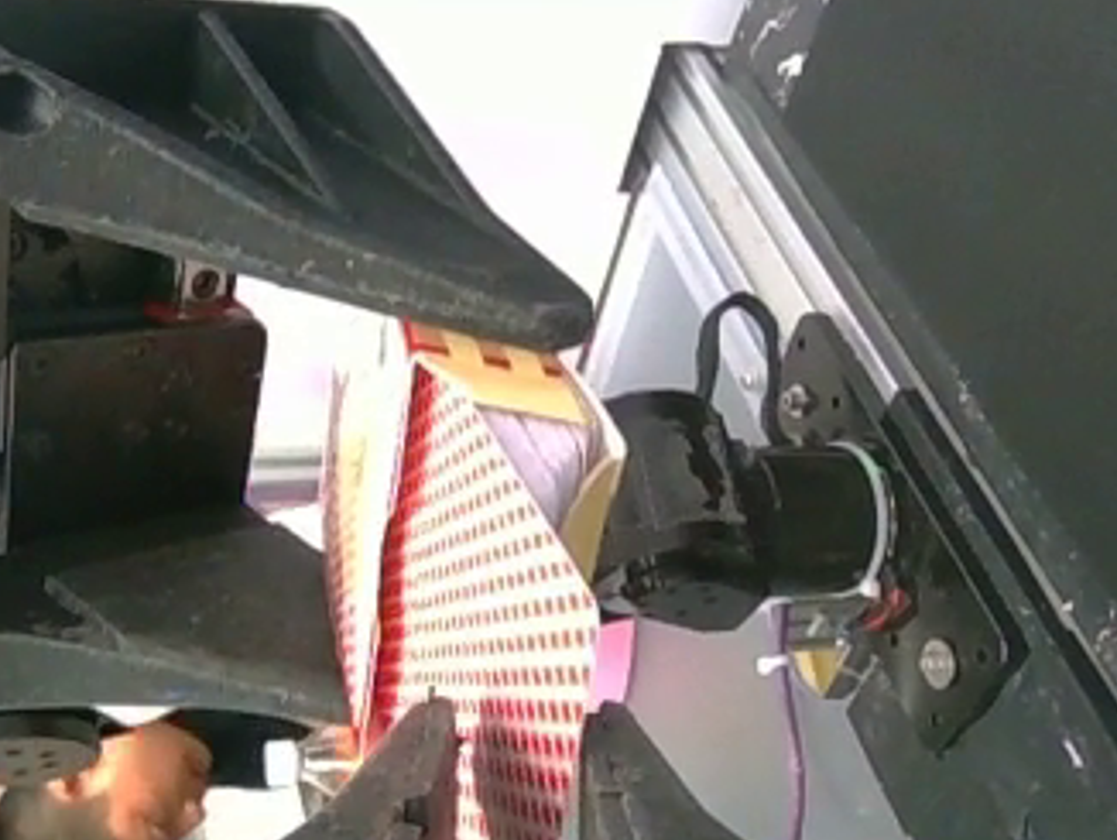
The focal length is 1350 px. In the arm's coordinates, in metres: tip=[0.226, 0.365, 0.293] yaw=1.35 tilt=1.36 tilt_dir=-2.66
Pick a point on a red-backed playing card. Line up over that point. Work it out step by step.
Red-backed playing card: at (498, 605)
Spot straight below the gripper: (530, 726)
Offset right in the picture ≈ -0.010 m
Offset up in the picture ≈ 0.012 m
Picture right, in the arm's axes = (cos(yaw), sin(yaw)) = (cos(1.35), sin(1.35)) = (0.219, 0.976)
Picture up, in the arm's axes = (-sin(yaw), cos(yaw)) = (-0.976, 0.219)
Move = offset right × picture right + offset up × picture up = -0.010 × (0.219, 0.976) + 0.012 × (-0.976, 0.219) = (-0.014, -0.007) m
New position = tip + move = (0.226, 0.365) + (-0.014, -0.007) = (0.212, 0.358) m
Distance to move = √((-0.014)² + (-0.007)²) = 0.016 m
Lined up before the move (within 0.02 m)? 0.016 < 0.02, so yes
